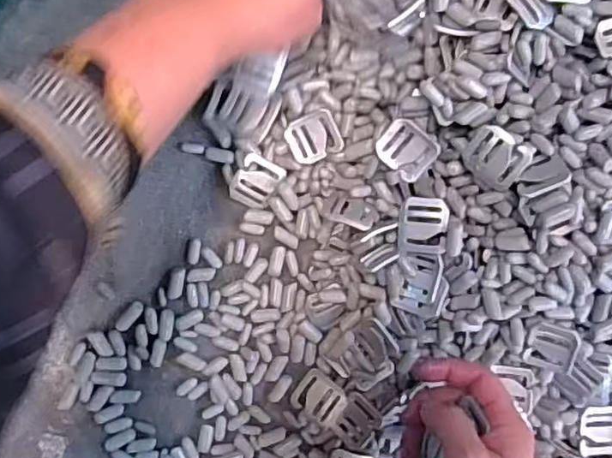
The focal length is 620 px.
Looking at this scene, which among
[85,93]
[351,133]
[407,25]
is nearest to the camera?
[85,93]

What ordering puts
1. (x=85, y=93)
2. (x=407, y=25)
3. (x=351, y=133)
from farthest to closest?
(x=351, y=133) > (x=407, y=25) > (x=85, y=93)

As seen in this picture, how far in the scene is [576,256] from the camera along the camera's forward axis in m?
0.362

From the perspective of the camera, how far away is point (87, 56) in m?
0.257

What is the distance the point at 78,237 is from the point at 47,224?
0.043 feet

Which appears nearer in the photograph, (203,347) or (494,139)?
(494,139)

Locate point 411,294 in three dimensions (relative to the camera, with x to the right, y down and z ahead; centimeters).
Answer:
(6.8, 4.2, 39.7)

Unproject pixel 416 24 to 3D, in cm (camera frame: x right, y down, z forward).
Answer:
(6.5, -12.1, 36.3)

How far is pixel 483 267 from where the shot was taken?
38.3 centimetres

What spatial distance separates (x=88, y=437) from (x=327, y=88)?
0.909ft

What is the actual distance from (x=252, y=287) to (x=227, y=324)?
30 millimetres

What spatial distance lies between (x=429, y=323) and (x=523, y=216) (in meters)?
0.095

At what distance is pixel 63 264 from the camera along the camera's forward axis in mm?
232

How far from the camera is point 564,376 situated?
1.282 ft

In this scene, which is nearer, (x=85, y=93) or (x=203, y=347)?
(x=85, y=93)

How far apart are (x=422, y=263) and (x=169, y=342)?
177 mm

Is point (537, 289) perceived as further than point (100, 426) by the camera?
No

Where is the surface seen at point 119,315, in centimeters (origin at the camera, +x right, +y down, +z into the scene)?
(-12.4, 5.8, 41.8)

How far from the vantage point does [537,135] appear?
362 millimetres

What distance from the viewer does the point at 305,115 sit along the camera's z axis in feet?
1.324

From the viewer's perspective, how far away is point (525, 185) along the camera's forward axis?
35.9 centimetres

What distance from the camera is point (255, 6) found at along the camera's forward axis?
1.024 ft

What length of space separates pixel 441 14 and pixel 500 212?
0.124 meters
